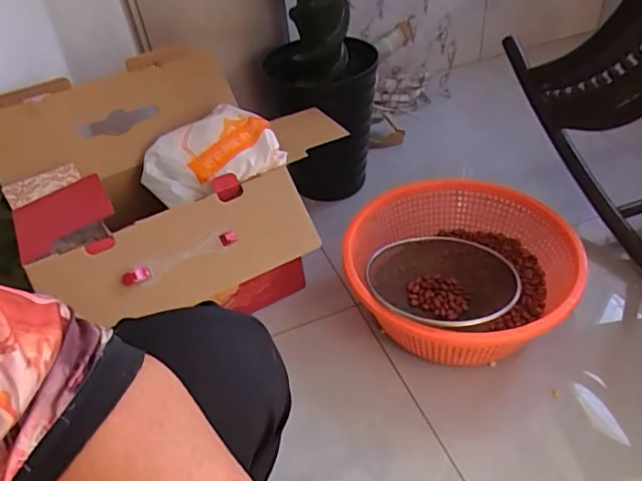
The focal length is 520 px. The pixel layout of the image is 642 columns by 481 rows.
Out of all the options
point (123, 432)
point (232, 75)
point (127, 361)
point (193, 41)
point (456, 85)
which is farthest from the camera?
point (456, 85)

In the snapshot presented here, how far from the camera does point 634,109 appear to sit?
782mm

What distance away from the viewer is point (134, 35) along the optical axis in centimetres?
95.7

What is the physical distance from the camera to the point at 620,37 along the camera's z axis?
76.2 cm

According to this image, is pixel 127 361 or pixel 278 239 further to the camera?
pixel 278 239

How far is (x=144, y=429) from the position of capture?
0.258m

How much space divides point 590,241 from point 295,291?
0.575 m

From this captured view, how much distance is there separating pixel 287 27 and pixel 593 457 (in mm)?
845

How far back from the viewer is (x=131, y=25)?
3.089ft

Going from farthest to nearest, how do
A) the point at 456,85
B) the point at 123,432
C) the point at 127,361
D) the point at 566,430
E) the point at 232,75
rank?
the point at 456,85 → the point at 232,75 → the point at 566,430 → the point at 127,361 → the point at 123,432

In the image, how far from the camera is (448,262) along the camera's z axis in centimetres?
93.2

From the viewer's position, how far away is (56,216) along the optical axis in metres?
0.755

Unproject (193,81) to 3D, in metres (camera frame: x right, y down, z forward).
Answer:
(-0.206, -0.256, 0.834)

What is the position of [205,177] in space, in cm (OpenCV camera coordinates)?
(-17.3, -9.4, 77.8)

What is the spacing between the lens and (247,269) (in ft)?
2.461

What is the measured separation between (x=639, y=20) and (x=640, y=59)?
52 mm

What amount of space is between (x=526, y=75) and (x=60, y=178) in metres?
0.825

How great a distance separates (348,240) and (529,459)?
1.334 feet

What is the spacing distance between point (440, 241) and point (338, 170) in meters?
0.279

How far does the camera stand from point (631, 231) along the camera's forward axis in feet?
2.907

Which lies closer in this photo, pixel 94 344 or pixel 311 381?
pixel 94 344

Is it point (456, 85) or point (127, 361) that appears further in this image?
point (456, 85)

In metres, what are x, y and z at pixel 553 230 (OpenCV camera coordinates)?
(0.378, -0.016, 0.843)
